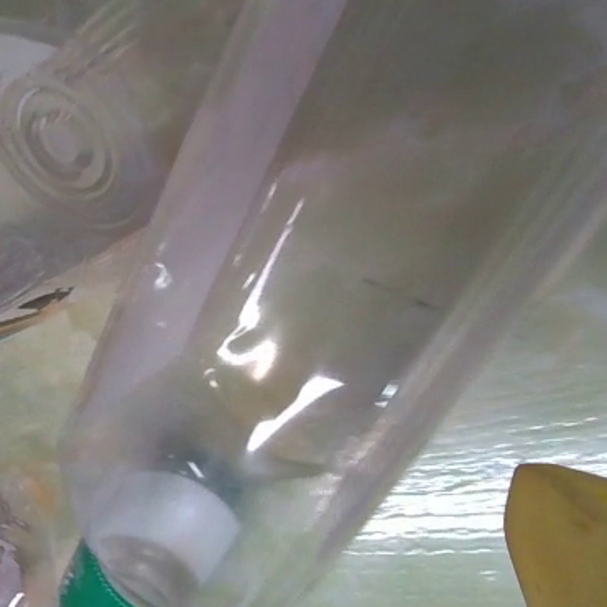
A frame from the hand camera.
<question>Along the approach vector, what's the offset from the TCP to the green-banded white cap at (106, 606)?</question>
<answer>~2.9 cm</answer>
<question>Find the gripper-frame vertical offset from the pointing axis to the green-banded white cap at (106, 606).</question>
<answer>6.2 cm down</answer>
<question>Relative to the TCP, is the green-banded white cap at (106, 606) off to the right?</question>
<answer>no</answer>
